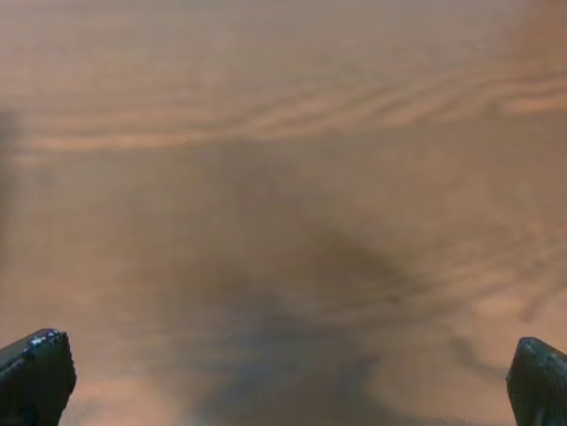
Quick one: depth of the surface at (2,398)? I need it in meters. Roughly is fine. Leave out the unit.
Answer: 0.08
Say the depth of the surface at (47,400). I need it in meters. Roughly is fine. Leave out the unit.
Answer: 0.09
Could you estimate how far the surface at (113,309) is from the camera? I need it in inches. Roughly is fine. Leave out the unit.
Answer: 11
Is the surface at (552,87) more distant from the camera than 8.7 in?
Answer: yes
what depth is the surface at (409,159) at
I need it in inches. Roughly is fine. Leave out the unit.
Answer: 14
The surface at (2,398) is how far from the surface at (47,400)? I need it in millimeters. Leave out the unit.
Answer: 15
